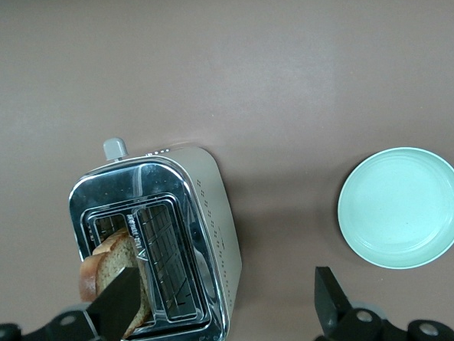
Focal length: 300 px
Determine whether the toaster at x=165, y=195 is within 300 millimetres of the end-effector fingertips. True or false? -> True.
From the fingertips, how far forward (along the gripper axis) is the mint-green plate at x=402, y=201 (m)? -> 0.32 metres.
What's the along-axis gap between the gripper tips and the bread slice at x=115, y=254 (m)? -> 0.16 metres.
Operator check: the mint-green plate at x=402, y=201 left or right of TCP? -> Right.
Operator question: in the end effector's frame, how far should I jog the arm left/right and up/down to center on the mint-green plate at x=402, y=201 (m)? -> 0.26 metres right and 0.03 metres down.
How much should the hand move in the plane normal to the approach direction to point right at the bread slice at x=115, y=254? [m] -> 0.14 metres left and 0.06 metres down.
